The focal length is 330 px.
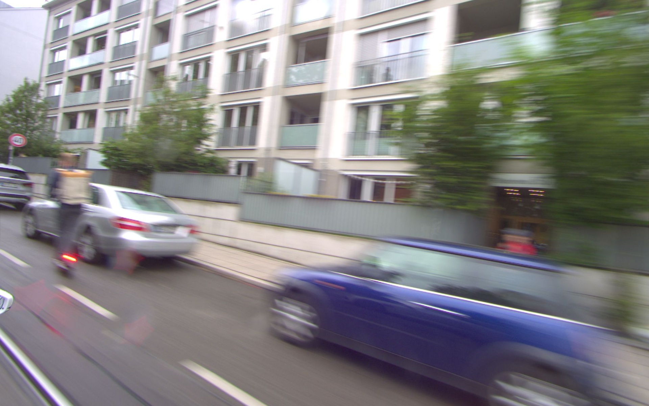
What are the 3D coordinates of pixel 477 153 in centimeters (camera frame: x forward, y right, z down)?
(716, 324, -121)

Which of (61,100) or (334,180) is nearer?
(334,180)

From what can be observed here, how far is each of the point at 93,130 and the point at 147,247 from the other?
76.3ft

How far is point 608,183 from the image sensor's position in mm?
5841

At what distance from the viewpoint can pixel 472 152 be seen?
7447 mm

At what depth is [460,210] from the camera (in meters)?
7.21

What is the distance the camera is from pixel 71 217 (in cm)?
535

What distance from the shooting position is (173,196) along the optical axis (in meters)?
12.1

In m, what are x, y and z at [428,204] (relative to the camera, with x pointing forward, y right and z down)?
(7.32, 2.24, -0.15)

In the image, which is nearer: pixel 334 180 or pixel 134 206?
pixel 134 206

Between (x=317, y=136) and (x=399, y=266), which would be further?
(x=317, y=136)

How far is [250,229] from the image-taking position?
10.00 meters

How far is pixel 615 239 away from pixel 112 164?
1717cm

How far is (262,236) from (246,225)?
746 millimetres

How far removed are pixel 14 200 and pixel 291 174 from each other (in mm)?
10060

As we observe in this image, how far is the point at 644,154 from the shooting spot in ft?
17.4

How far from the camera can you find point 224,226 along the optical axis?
34.7ft

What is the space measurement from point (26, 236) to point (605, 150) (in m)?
12.2

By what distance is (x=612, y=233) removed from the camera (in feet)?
21.0

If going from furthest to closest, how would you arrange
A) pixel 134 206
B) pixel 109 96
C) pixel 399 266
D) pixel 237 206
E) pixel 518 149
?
pixel 109 96 > pixel 237 206 > pixel 518 149 > pixel 134 206 > pixel 399 266

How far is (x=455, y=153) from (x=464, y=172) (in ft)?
1.41

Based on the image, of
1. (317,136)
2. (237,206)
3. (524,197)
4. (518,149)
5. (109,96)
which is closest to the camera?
(518,149)

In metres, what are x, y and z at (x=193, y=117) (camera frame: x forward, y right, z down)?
(15.91, -6.31, -4.33)
